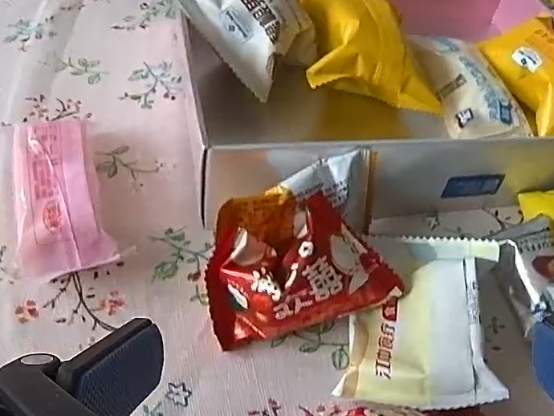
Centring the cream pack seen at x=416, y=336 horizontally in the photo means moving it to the left.
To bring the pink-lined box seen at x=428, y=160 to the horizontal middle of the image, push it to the left.
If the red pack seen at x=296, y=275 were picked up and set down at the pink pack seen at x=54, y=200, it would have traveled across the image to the left.
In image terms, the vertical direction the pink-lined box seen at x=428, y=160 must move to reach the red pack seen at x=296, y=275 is down.
